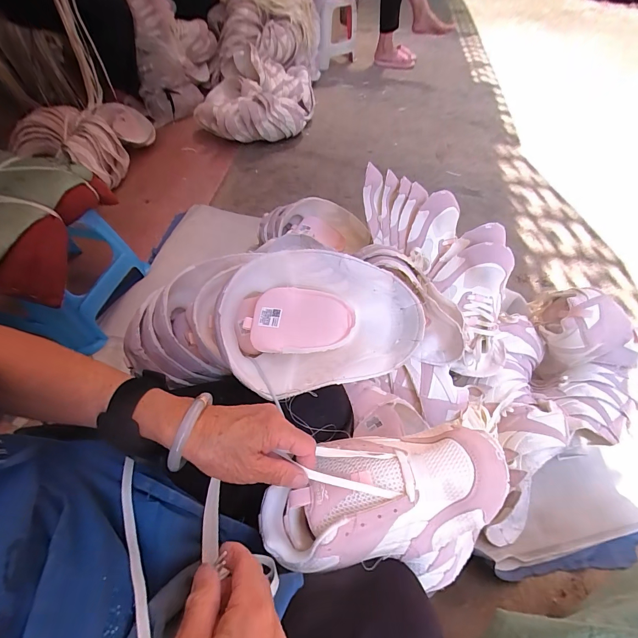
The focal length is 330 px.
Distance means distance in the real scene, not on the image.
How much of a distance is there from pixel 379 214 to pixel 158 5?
5.328ft

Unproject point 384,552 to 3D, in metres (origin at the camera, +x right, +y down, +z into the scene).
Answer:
(0.062, 0.223, 0.319)

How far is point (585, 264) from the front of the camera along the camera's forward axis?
1085mm

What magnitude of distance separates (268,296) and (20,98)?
6.687 ft

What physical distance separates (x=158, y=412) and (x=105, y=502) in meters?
0.117

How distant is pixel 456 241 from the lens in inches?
23.58

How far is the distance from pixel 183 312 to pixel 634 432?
3.336 feet

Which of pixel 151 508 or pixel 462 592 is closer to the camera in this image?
pixel 151 508

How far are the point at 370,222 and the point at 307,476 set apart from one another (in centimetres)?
45.2

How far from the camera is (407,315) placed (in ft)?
1.223

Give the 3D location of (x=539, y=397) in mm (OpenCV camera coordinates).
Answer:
(459, 164, 694)

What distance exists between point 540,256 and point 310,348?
3.417 ft

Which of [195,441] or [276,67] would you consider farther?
[276,67]

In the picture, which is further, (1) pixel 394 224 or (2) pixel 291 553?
(1) pixel 394 224

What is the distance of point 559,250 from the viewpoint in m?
1.112

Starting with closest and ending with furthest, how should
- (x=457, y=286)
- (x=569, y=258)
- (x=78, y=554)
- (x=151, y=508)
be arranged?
(x=78, y=554) < (x=151, y=508) < (x=457, y=286) < (x=569, y=258)

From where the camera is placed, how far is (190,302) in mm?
481

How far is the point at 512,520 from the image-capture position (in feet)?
2.117

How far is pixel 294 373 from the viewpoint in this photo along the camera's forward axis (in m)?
0.380

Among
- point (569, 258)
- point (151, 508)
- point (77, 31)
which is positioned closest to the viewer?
point (151, 508)

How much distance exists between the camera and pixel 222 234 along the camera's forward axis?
118.6 cm

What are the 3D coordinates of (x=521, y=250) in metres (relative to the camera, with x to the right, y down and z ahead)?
(0.651, -0.220, 1.076)

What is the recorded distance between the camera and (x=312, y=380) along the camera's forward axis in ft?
1.184
